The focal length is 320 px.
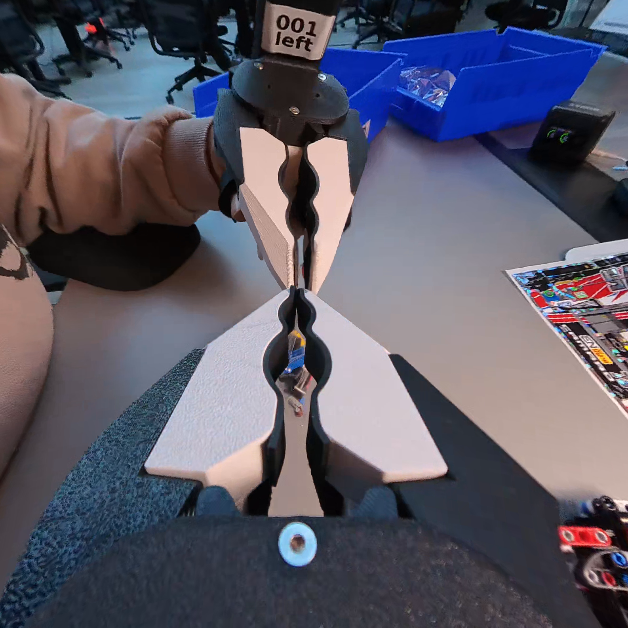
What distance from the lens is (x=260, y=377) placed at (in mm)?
85

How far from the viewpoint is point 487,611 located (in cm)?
4.3

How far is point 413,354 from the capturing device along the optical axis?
0.881 ft

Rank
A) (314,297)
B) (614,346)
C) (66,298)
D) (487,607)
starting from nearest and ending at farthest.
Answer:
(487,607) → (314,297) → (614,346) → (66,298)

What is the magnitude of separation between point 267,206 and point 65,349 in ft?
0.781

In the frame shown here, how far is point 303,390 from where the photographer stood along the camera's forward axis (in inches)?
9.65

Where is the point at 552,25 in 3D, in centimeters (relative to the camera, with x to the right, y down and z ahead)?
(209.6, -254.8, 298.7)

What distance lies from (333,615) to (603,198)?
0.566 meters

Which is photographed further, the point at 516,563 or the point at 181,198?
the point at 181,198

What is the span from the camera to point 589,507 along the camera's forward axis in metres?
0.181

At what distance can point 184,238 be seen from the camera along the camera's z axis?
0.357m

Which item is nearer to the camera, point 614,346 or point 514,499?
point 514,499

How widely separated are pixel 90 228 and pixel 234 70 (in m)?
0.264

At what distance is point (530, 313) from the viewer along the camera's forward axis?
0.981 feet

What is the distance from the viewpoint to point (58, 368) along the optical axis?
0.840ft

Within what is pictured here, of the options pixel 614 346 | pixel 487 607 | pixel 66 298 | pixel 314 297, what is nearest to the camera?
pixel 487 607

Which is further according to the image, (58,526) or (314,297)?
(314,297)

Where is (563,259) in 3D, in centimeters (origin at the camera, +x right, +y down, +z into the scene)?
(26.1, -5.7, 35.0)

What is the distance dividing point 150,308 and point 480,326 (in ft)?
1.004

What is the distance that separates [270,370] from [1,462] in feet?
0.779

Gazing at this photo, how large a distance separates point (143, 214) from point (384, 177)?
1.080 feet

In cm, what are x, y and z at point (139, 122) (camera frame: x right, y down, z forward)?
(-16.7, -18.3, 30.0)

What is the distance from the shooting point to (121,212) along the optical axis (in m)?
0.332
